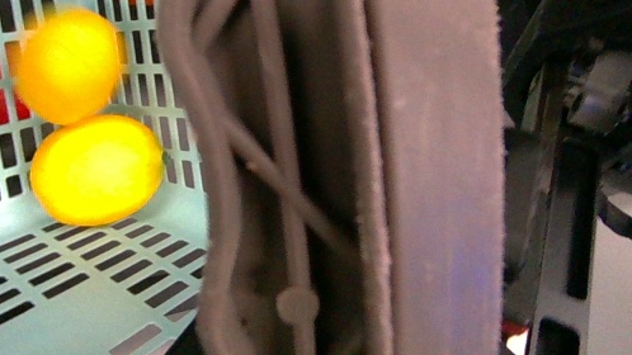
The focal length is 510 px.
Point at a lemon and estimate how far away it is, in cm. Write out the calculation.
Location: (97, 169)
Endpoints: (35, 194), (162, 147)
Size in pixels = sqrt((162 - 35)^2 + (194 - 147)^2) = 135 px
Actual size ≈ 7.4 cm
Distance = focal length * actual size / size in pixels = 510 * 7.4 / 135 = 28.0 cm
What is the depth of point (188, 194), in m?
0.310
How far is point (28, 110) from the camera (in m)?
0.309
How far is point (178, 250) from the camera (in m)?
0.283
